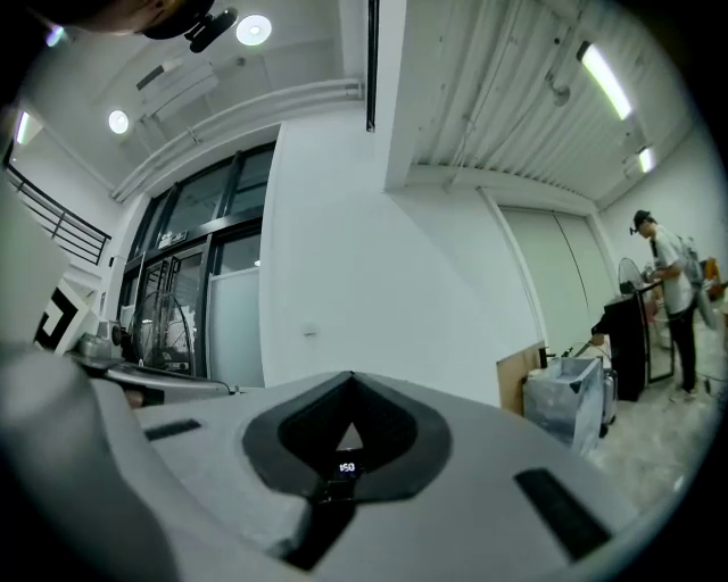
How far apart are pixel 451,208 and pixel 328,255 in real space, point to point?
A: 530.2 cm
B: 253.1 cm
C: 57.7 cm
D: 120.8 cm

D

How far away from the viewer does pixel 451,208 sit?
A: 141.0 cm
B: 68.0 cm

A

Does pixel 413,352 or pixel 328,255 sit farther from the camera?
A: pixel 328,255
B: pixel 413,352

A

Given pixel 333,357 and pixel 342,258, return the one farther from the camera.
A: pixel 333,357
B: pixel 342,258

B

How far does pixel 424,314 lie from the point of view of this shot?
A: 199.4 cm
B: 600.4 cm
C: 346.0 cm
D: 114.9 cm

D

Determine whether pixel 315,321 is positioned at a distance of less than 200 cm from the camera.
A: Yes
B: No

A

